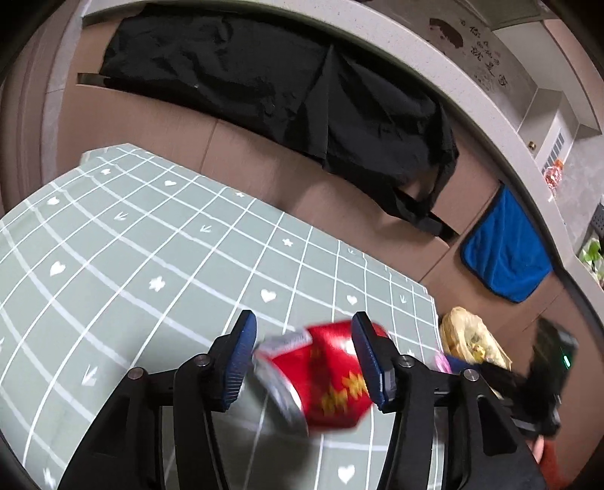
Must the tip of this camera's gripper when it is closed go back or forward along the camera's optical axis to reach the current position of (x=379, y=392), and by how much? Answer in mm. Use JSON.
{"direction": "back", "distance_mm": 63}

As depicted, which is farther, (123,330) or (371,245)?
(371,245)

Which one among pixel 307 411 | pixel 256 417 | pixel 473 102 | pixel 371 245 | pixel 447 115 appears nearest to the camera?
pixel 307 411

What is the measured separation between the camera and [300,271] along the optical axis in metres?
0.271

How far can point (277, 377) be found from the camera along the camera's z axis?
4.52 inches

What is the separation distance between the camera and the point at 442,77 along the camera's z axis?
0.192 m

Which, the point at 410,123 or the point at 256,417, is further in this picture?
the point at 410,123

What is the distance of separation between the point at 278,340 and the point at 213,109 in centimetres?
31.2

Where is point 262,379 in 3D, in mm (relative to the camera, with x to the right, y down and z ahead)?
(-24, 74, 121)

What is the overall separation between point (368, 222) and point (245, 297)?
230 mm

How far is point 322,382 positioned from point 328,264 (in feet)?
0.640

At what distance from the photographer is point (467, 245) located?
13.23 inches

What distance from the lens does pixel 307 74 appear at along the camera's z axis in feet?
0.729

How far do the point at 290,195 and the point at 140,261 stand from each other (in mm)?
231

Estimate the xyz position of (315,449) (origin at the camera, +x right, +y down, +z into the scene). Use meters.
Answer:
(0.009, 0.141, 0.123)

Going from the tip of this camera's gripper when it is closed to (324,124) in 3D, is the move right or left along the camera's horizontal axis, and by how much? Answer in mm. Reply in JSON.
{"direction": "right", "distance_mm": 27}

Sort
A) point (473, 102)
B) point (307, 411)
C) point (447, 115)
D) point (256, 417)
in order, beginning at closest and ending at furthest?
1. point (307, 411)
2. point (256, 417)
3. point (473, 102)
4. point (447, 115)

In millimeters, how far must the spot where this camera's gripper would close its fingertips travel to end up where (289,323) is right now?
82

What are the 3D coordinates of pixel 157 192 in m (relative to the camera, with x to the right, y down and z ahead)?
(-0.183, -0.077, 0.247)

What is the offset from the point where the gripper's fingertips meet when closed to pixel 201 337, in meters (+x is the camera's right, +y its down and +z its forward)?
(-0.075, 0.028, 0.025)

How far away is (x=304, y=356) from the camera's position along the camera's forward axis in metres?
0.134

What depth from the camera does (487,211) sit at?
299 millimetres

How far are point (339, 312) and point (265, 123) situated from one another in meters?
0.254

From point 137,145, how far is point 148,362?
37.7cm

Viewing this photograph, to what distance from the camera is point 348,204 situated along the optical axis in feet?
1.113

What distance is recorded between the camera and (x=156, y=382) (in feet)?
0.204

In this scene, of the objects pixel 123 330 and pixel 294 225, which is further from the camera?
pixel 294 225
